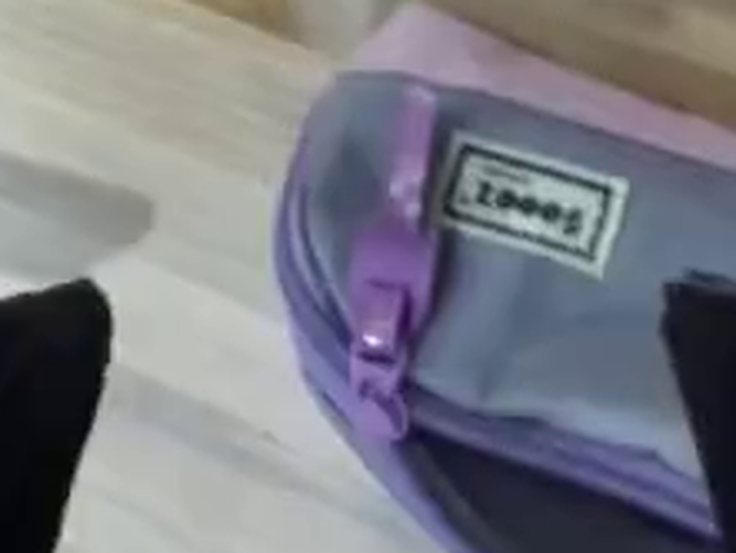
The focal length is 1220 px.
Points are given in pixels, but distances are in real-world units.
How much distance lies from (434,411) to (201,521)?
208 mm

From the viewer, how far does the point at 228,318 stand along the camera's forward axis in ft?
1.262

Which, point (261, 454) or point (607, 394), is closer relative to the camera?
point (607, 394)

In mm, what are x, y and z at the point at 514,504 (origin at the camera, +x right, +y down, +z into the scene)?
(30, 47, 254)

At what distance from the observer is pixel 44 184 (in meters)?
0.386

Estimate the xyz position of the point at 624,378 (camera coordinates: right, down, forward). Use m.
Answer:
(0.051, 0.020, 0.245)

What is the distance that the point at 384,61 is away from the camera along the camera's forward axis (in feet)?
0.936

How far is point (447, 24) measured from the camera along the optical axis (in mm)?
289

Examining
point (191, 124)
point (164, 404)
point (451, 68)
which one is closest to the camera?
point (451, 68)

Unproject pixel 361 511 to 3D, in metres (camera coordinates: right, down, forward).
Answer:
(-0.002, 0.077, 0.404)

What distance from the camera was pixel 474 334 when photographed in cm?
25.6

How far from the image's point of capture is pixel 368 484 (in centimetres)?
39.7

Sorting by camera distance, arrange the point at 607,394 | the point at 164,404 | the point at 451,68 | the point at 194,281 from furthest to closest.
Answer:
1. the point at 164,404
2. the point at 194,281
3. the point at 451,68
4. the point at 607,394

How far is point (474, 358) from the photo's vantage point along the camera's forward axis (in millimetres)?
254

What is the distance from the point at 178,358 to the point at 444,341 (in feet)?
0.544

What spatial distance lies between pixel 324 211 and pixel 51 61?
0.138 m

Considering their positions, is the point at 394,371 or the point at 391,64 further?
the point at 391,64

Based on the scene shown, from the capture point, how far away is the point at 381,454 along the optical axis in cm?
25.8

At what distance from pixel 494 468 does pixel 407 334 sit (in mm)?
33

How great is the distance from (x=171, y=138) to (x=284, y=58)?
0.049 m

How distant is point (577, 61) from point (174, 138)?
124mm

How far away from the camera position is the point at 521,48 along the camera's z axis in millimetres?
297

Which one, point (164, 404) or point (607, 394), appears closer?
point (607, 394)
